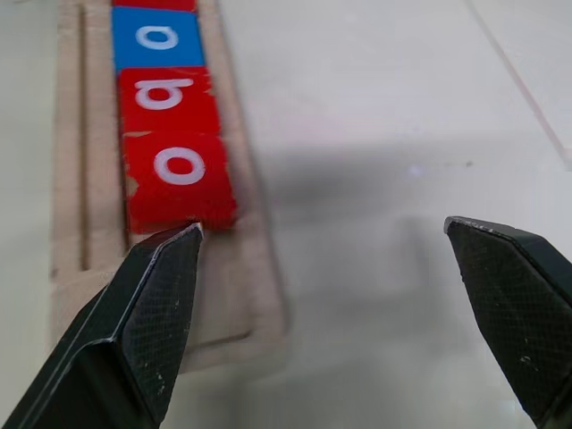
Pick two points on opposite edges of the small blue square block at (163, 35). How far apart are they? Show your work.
Physical size ≈ 3.2 cm
Endpoints: (114, 39), (198, 33)
Size in pixels = sqrt((198 - 114)^2 + (39 - 33)^2) = 84 px
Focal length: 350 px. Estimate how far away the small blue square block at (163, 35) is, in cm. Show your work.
Depth = focal length * physical size / size in pixels = 350 * 3.2 / 84 = 13.3 cm
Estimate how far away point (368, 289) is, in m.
0.117
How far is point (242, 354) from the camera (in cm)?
9.9
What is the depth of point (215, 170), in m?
0.112
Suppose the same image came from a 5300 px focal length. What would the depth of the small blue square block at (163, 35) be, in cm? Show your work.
Depth = focal length * physical size / size in pixels = 5300 * 3.2 / 84 = 201.9 cm
